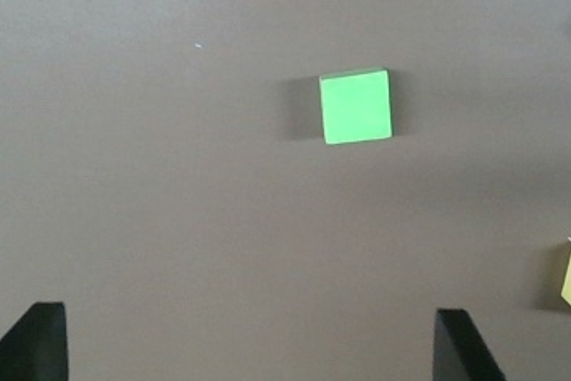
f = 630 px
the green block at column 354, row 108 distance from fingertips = 40.6 cm.
